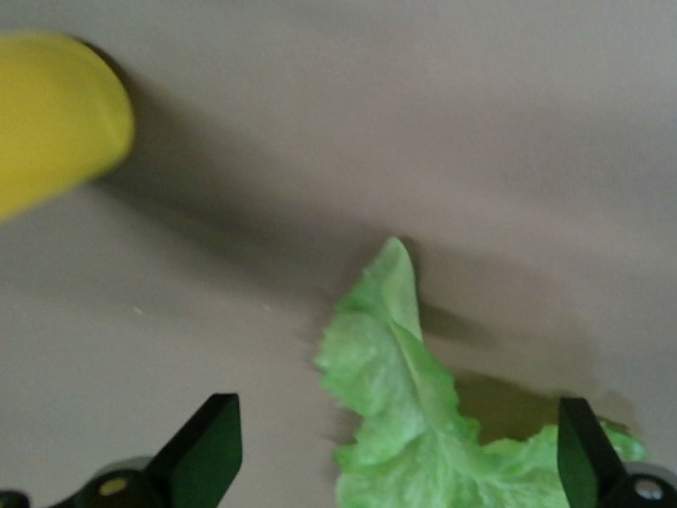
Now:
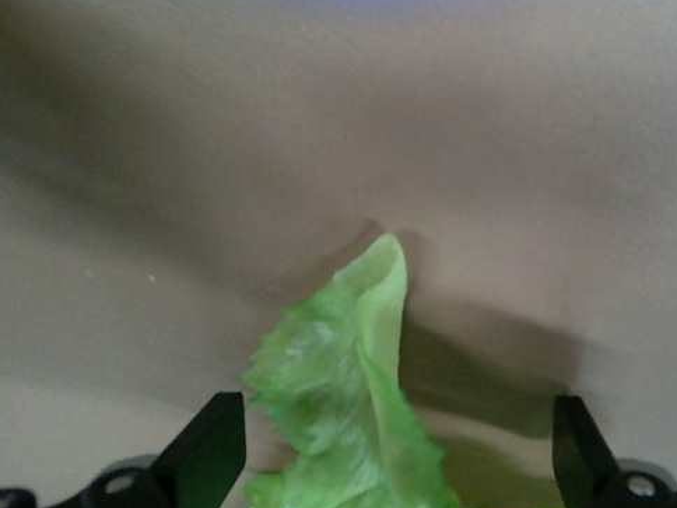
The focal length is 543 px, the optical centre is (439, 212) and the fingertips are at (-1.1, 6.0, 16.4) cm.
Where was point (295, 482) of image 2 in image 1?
[364, 438]
